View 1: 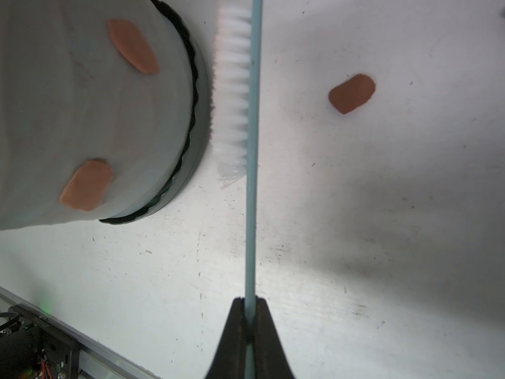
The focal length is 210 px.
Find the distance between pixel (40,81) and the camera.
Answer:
8.9 cm
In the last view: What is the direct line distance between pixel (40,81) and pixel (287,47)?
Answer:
15.8 cm
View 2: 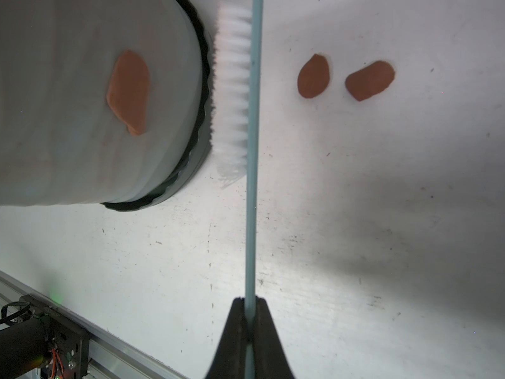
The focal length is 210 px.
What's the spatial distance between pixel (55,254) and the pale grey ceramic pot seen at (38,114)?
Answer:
31.0 cm
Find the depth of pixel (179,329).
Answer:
20.7 cm
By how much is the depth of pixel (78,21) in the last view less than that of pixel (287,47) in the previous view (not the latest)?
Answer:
6.8 cm
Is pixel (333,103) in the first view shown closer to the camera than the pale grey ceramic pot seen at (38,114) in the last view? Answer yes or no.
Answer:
no
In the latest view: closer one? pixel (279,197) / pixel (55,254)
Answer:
pixel (279,197)
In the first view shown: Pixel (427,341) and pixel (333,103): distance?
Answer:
15.0 cm
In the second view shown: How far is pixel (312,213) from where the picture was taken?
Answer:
16.0 cm
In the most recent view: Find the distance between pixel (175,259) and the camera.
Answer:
21.1 cm
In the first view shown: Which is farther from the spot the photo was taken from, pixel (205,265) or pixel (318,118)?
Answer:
pixel (205,265)
